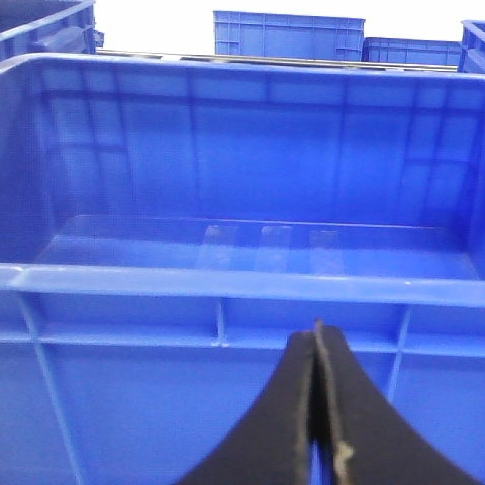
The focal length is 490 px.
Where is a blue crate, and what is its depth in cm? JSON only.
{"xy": [243, 32], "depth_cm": 118.0}
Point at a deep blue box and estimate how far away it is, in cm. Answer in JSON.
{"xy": [443, 53], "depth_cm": 142.8}
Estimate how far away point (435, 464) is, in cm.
6.5
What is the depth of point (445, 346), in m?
0.181
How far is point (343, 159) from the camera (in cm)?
46.1
